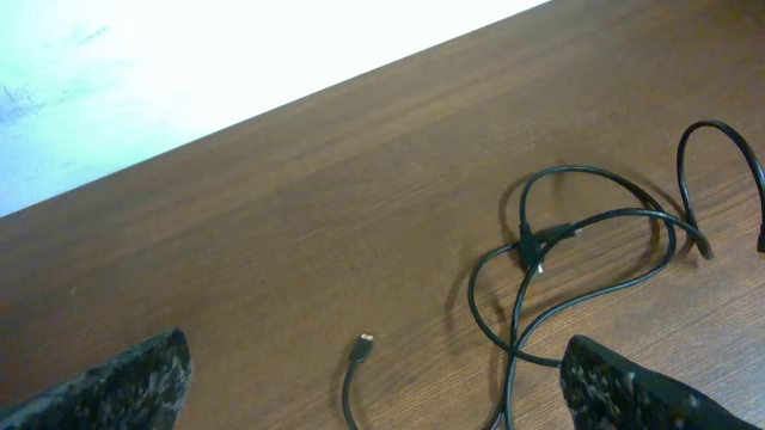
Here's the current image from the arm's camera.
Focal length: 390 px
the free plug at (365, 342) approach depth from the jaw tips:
0.206 meters
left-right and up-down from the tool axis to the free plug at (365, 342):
0.017 meters to the left / 0.196 meters down
